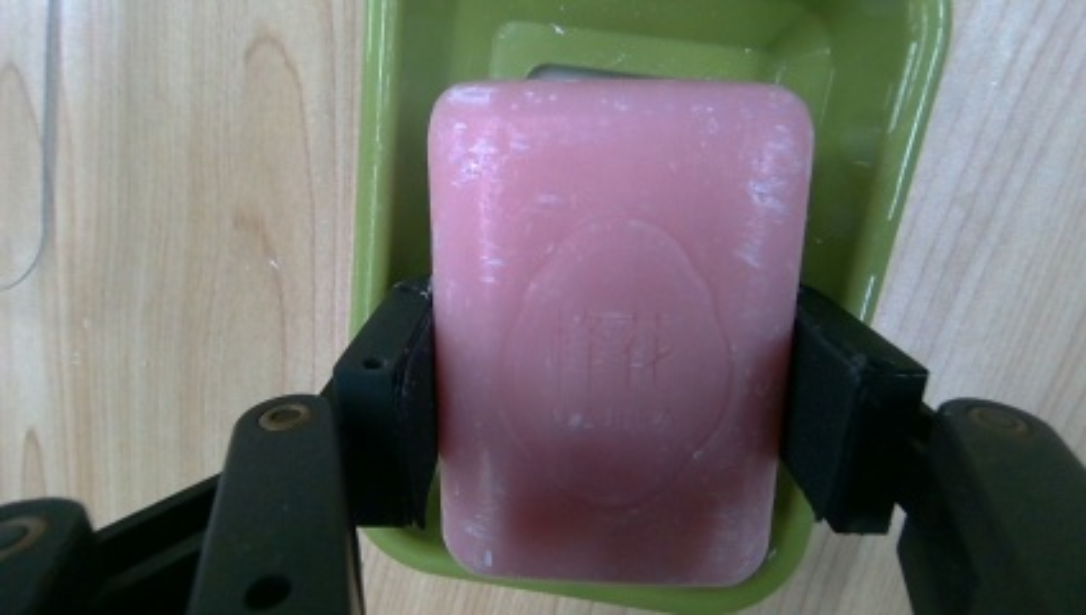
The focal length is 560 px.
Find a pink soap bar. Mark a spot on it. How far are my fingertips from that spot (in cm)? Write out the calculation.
Where the fingertips would meet: pixel (590, 344), depth ≈ 11.4 cm
Pink soap bar: pixel (621, 185), depth ≈ 7.0 cm
Ahead = object depth − fingertip depth = 7.0 − 11.4 = -4.4 cm
Right of the fingertips ≈ 0.0 cm
Down from the fingertips ≈ -2.3 cm
Straight-line distance = √(ahead² + right² + down²) = √((-4.4)² + 0.0² + (-2.3)²) = 5.0 cm
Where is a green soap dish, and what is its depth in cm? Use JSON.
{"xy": [854, 52], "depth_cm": 10.0}
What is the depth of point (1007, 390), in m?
0.132
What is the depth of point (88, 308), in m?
0.148
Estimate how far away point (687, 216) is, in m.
0.070
